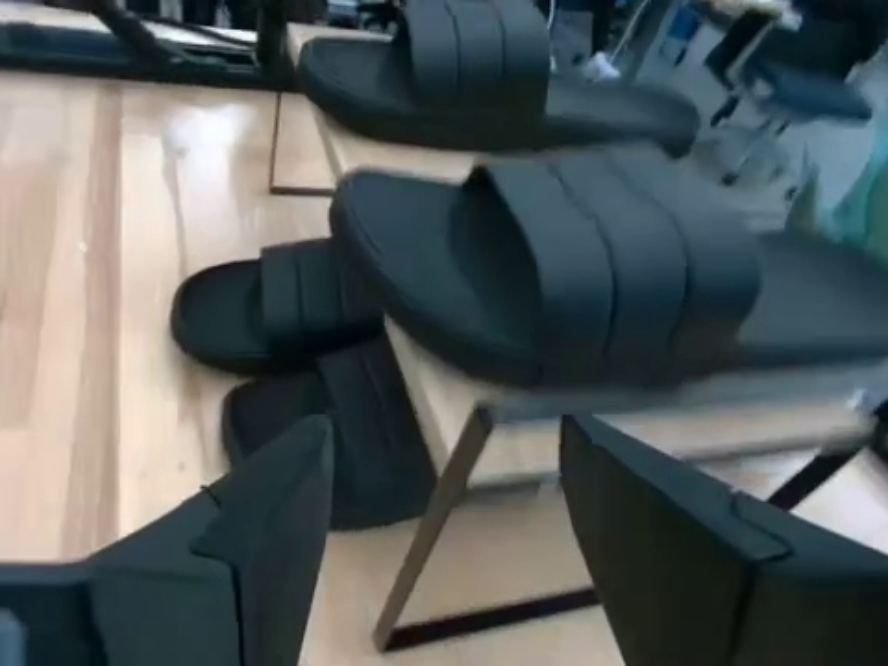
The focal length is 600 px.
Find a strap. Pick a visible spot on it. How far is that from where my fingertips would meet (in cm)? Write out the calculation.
Where the fingertips would meet: pixel (444, 437), depth ≈ 10.9 cm
Strap: pixel (478, 39), depth ≈ 31.2 cm
Forward = object depth - fingertip depth = 31.2 - 10.9 = 20.3 cm
Right of the fingertips ≈ 3.8 cm
Down from the fingertips ≈ -17.4 cm
Distance = √(forward² + right² + down²) = √(20.3² + 3.8² + (-17.4)²) = 27.0 cm
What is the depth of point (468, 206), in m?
0.242
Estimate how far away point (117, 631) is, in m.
0.038
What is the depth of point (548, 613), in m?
0.320
